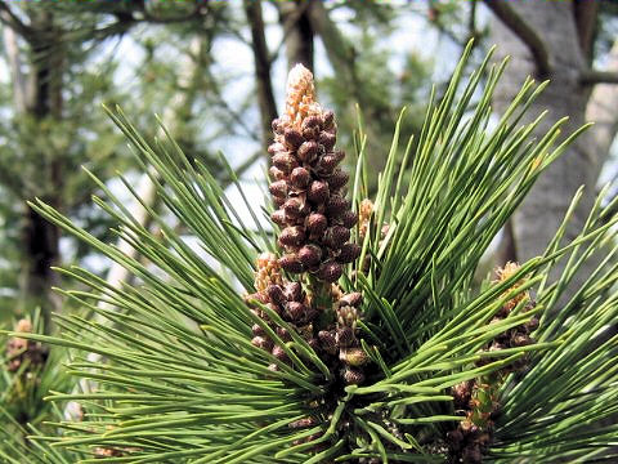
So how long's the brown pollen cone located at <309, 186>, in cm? 7 cm
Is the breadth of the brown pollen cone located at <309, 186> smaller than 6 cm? yes
